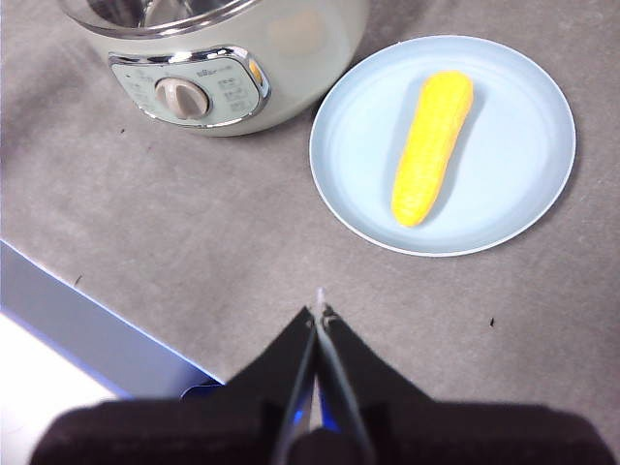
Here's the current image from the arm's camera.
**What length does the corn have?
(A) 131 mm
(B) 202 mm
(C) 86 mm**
A

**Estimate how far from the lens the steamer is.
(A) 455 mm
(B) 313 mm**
B

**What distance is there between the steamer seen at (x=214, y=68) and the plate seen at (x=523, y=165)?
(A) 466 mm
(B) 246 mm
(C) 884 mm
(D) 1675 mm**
B

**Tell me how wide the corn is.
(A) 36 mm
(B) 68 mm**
A

